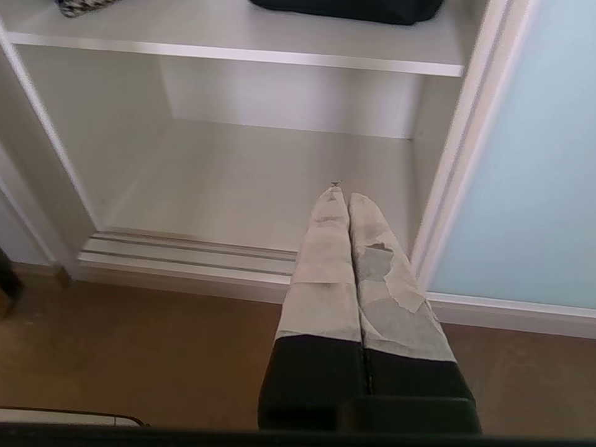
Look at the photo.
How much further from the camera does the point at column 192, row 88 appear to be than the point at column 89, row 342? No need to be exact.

~15 inches

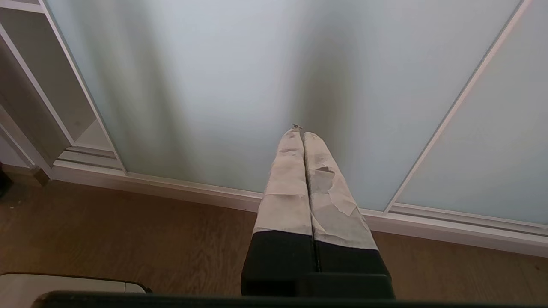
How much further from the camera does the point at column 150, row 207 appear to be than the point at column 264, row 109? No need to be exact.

~11 inches

